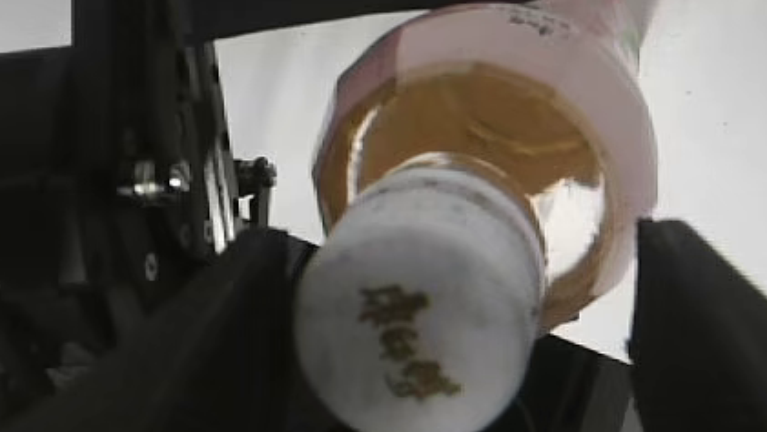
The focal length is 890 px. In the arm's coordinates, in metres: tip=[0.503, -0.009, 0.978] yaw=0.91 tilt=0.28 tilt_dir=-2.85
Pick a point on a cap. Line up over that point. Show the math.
Cap: pixel (421, 327)
Spot straight below the gripper: (462, 289)
Error right in the picture: about 0.000 m
Error up in the picture: about 0.005 m, after correcting for the viewing angle (in raw pixels, the point is below the landing spot)
Picture right, in the arm's axes = (cos(yaw), sin(yaw)) = (cos(0.91), sin(0.91)) = (0.614, 0.790)
Picture up, in the arm's axes = (-sin(yaw), cos(yaw)) = (-0.790, 0.614)
Move = error right * picture right + error up * picture up = 0.000 * (0.614, 0.790) + 0.005 * (-0.790, 0.614) = (-0.004, 0.003) m
Target = tip + move = (0.503, -0.009) + (-0.004, 0.003) = (0.499, -0.006) m
Length of the move = sqrt((-0.004)^2 + 0.003^2) = 0.005 m
Lined up before moving (within 0.02 m)? 0.005 < 0.02, so yes
